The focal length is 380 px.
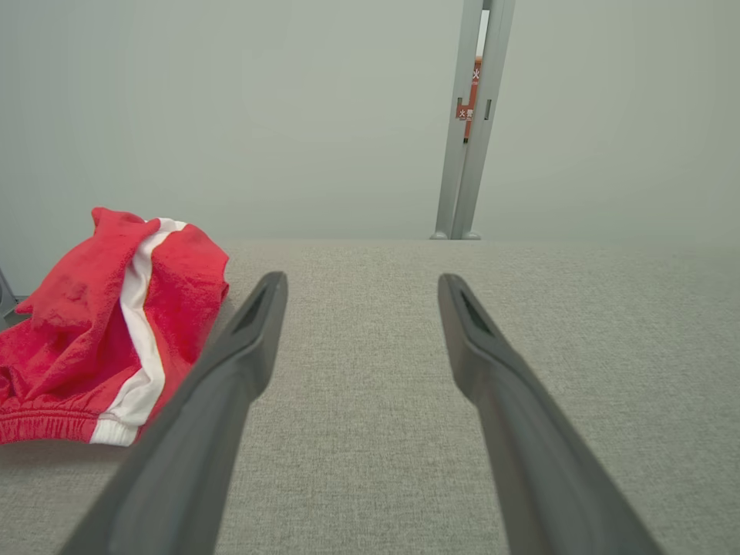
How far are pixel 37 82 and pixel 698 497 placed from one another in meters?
0.950

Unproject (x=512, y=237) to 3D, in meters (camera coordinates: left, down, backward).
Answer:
(-0.298, -0.084, -0.802)

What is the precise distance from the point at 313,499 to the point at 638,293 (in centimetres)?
35.2

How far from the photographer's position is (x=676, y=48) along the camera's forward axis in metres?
0.629

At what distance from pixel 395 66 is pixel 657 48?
1.464 ft

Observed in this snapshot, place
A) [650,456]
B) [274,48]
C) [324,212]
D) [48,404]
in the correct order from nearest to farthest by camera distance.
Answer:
[48,404], [650,456], [274,48], [324,212]

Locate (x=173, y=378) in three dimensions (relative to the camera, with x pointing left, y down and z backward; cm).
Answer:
(11.7, 6.1, -21.9)

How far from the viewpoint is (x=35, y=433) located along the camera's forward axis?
0.187 meters

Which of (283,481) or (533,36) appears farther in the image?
(533,36)

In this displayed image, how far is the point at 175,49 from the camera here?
578 mm

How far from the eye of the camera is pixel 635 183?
75.5 centimetres

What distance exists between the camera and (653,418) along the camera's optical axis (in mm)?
249

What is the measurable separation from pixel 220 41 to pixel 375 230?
1.403ft

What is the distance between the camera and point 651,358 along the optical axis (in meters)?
0.294

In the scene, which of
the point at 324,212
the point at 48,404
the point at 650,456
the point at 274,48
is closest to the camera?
the point at 48,404

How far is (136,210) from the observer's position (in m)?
0.711

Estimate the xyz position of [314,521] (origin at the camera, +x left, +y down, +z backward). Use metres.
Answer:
(0.028, 0.125, -0.192)

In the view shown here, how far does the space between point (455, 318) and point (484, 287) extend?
29.3cm

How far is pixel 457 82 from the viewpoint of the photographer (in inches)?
25.18

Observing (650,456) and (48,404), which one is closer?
(48,404)

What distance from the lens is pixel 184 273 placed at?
243mm

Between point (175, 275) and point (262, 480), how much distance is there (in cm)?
13.7

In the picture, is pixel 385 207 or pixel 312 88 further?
pixel 385 207
